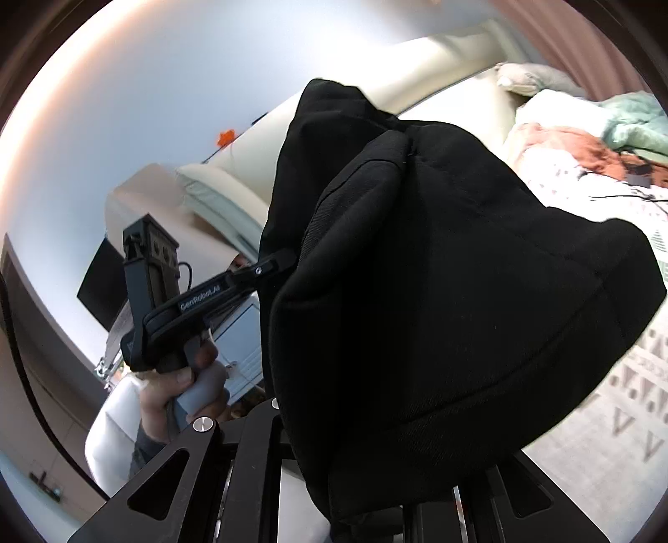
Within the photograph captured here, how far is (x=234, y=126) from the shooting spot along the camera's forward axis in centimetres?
73.9

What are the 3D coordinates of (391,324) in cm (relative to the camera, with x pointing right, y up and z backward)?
(1.4, -1.0, -6.7)

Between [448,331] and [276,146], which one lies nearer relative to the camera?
[448,331]

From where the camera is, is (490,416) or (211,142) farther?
(211,142)

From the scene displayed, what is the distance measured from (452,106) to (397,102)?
0.754ft

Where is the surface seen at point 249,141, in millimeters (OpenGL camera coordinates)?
(-262, 436, -648)

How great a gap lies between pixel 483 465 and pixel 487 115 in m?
1.161

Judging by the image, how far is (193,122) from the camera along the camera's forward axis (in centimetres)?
68.7

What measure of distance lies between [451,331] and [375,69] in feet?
3.183

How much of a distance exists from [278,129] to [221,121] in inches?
11.08

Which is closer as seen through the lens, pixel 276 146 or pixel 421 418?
pixel 421 418

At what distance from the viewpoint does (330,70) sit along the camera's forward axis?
2.431 ft

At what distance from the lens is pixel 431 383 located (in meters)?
0.059

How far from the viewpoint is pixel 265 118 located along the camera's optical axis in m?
0.650

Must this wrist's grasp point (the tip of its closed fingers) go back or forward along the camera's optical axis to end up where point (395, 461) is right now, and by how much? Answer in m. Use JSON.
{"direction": "back", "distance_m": 0.073}

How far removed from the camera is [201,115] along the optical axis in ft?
2.250

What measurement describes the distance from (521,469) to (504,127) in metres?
1.120

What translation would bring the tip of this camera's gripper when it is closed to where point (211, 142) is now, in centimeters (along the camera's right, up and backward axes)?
(-45.3, 55.6, -60.5)

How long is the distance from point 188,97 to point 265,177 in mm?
519

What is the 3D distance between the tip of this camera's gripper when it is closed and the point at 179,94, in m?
1.083

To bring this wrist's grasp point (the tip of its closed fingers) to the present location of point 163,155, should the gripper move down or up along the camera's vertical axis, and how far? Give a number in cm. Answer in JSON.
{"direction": "up", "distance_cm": 52.1}

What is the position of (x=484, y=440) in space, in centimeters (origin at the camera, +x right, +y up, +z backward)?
(3.8, -3.9, -5.0)

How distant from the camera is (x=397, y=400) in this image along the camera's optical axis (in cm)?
6.1

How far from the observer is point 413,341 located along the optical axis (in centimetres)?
6.4

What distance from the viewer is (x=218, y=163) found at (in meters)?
0.647
